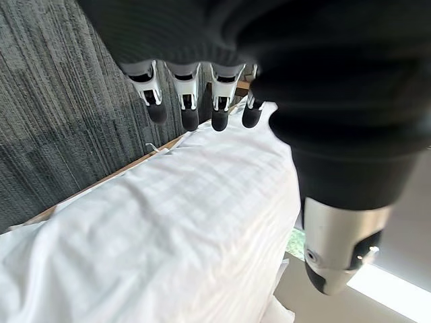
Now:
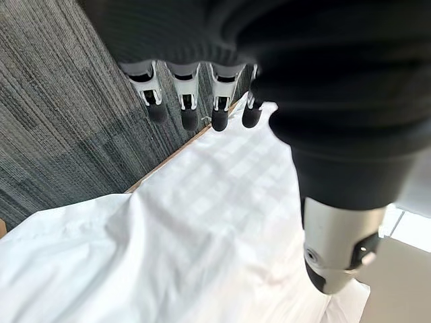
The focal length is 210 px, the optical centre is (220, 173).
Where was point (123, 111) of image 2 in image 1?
[59, 120]
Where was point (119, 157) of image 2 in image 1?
[46, 168]
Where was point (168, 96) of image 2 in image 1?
[117, 113]
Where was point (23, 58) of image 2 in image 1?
out of view
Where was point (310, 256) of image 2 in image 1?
on the gripper
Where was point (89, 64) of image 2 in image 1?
[25, 67]
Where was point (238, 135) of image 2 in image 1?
[177, 171]
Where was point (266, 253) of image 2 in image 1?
[175, 305]
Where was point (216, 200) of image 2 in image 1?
[136, 241]
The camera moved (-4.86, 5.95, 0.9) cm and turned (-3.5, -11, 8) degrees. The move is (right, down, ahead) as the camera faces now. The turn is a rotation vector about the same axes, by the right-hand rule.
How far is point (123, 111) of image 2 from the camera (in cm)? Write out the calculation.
In image 1: (59, 120)
Lens distortion: small
Corrected for the turn = (59, 120) rotated by (3.5, 11, -8) degrees = (108, 131)
Disparity in y = 131 - 111 = 20 px
Pixels from centre = 131 - 173 = -42 px
Depth = (focal length * move down - pixels from centre * move ahead) / disparity = (210 * 5.95 - (-42) * 0.9) / 20 = (1249.5 - (-37.8)) / 20 = 1287.3 / 20 = 64.4 cm
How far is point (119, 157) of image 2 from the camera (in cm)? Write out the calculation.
In image 1: (46, 168)
Lens distortion: small
Corrected for the turn = (46, 168) rotated by (3.5, 11, -8) degrees = (105, 175)
Disparity in y = 175 - 157 = 18 px
Pixels from centre = 175 - 173 = 2 px
Depth = (focal length * move down - pixels from centre * move ahead) / disparity = (210 * 5.95 - 2 * 0.9) / 18 = (1249.5 - 1.8) / 18 = 1247.7 / 18 = 69.3 cm
